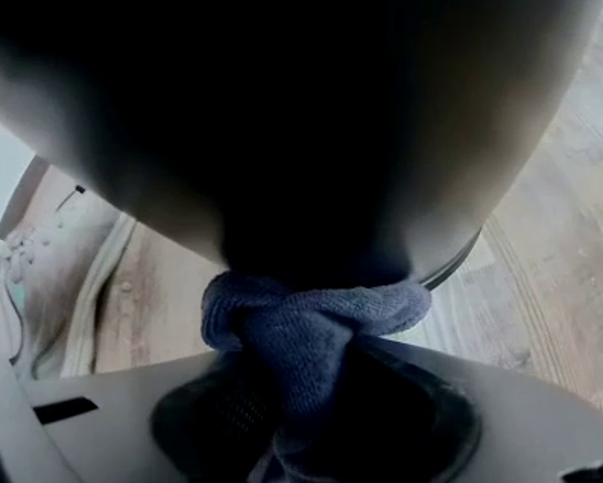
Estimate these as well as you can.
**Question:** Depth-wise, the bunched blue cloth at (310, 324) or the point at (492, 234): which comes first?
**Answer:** The bunched blue cloth at (310, 324)

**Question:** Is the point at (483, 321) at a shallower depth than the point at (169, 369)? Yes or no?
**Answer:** No

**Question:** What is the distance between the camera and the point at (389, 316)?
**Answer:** 9.1 cm

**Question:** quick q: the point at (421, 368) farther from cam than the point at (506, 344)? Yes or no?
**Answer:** No

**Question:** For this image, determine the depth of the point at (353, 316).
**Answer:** 8.3 cm

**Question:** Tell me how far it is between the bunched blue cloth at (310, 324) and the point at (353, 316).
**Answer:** 1.7 cm

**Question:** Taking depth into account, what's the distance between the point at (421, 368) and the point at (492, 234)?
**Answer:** 11.3 cm

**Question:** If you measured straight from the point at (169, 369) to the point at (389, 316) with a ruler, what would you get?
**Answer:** 8.4 cm

